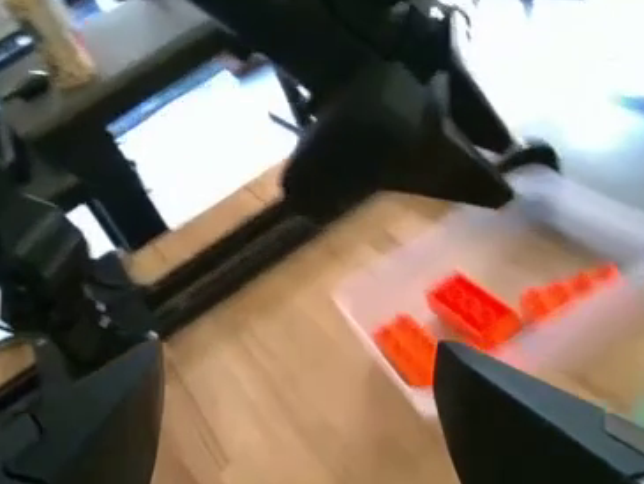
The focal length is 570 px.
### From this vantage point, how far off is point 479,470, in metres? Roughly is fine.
The depth is 0.09 metres.

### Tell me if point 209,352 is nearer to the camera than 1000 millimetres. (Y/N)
Y

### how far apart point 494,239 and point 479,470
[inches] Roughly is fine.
Somewhere around 17 inches.

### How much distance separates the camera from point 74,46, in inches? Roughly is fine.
It's roughly 32 inches from the lens.

